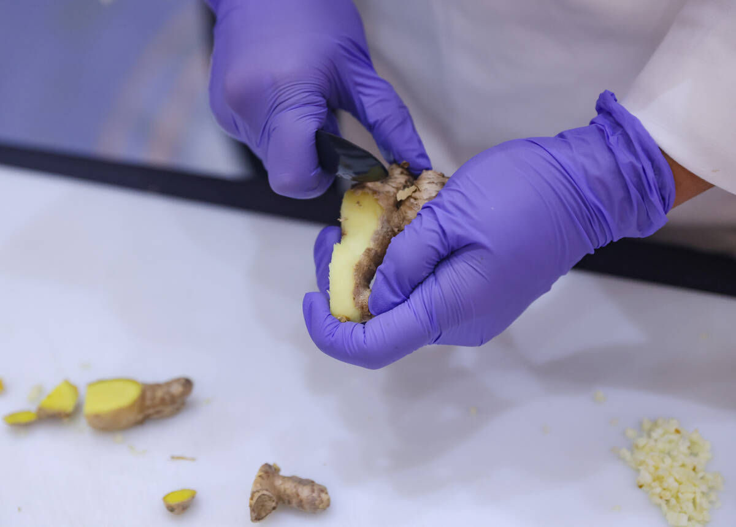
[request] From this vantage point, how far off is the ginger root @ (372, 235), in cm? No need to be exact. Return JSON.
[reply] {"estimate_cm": 38}
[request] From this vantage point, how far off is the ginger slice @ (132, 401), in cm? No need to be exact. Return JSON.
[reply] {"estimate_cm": 40}
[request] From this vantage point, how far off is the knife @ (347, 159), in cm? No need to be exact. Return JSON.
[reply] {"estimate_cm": 37}
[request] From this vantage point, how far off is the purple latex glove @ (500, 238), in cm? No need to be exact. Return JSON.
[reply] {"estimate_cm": 35}
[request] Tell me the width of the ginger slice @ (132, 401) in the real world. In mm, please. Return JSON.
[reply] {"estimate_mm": 25}
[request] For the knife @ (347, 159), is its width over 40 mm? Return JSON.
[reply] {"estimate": false}
